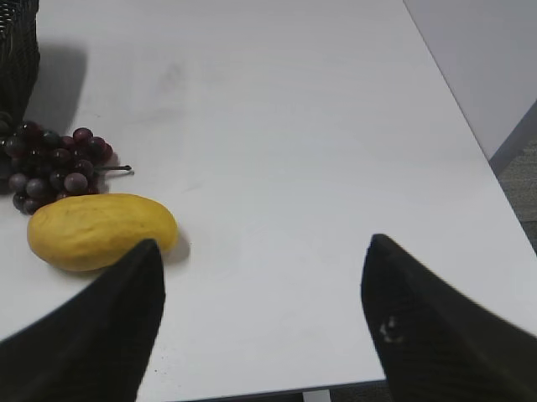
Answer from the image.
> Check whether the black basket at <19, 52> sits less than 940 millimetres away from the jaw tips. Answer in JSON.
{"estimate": true}
